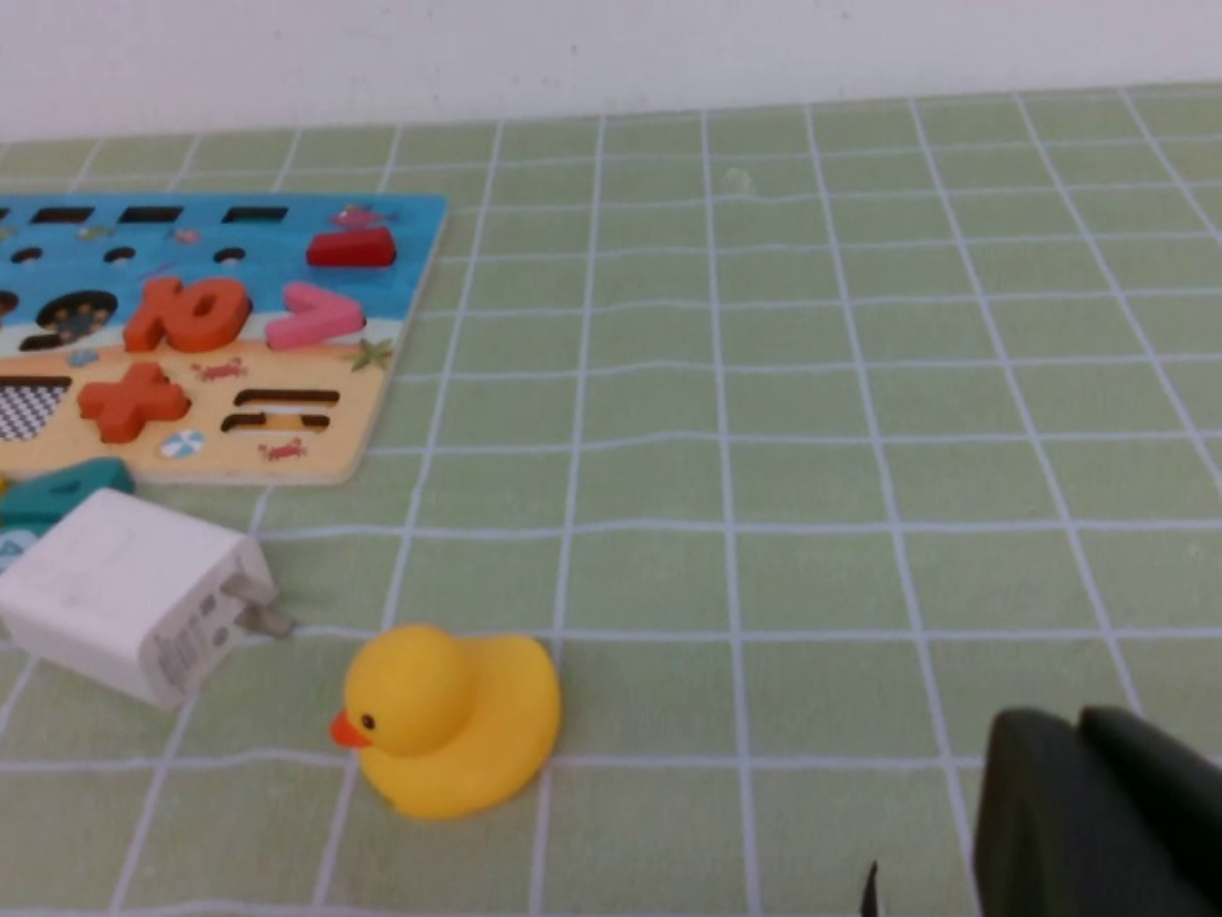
Input: For the quickest grab of the white block @ (x=117, y=600), should the gripper parked at the right or left edge of the picture be used?
Output: left
Input: If this photo were turned upside down, would the white block @ (x=117, y=600) show up to the right or left of the yellow duck?
Output: right
